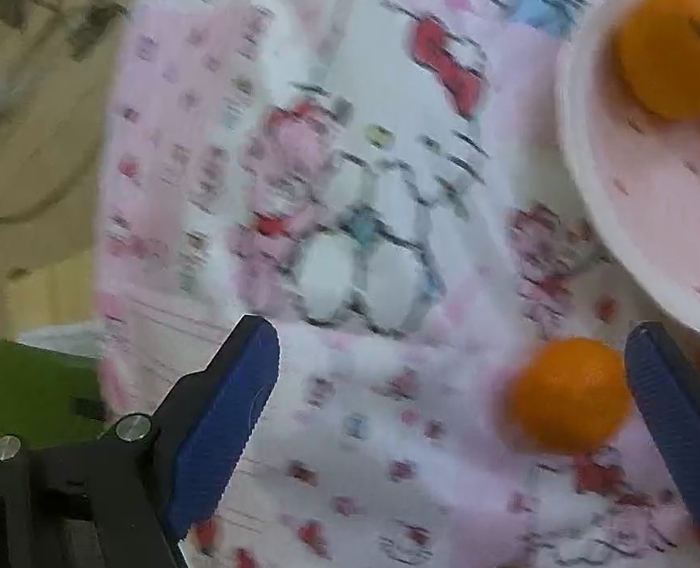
the depth at the spot at pixel (155, 441)?
0.077 meters

Depth to the spot at pixel (258, 235), please.
0.189 meters

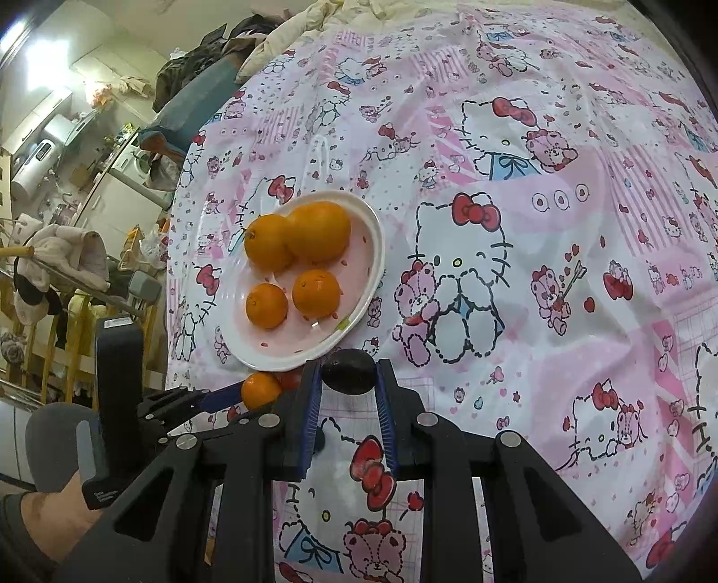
the depth at the spot at pixel (435, 365)?
0.182 meters

Depth to the spot at pixel (337, 112), please.
0.326 meters

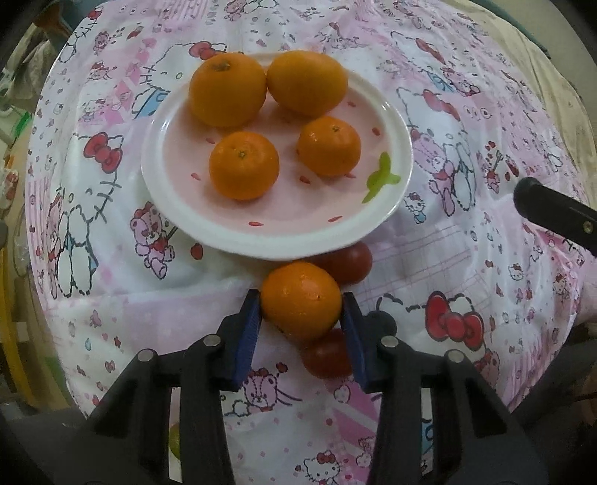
the depth at the spot at pixel (456, 343)?
0.125 meters

Depth to the spot at pixel (455, 252), please.
0.152 meters

